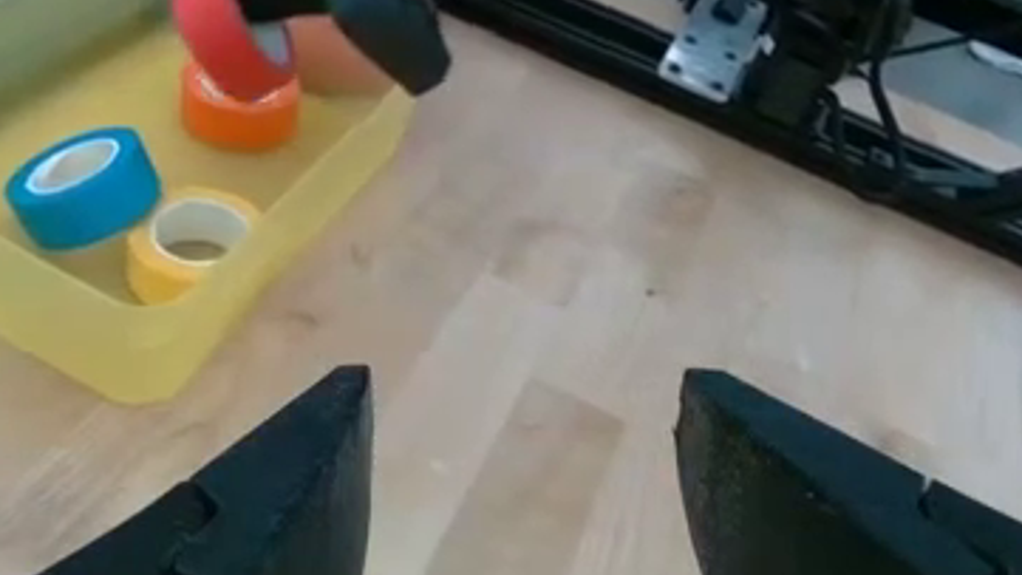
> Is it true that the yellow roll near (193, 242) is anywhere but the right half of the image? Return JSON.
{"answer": "yes"}
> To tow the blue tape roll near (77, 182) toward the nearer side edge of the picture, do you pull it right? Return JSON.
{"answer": "no"}
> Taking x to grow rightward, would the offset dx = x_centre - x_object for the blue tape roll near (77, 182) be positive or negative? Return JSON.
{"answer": "positive"}
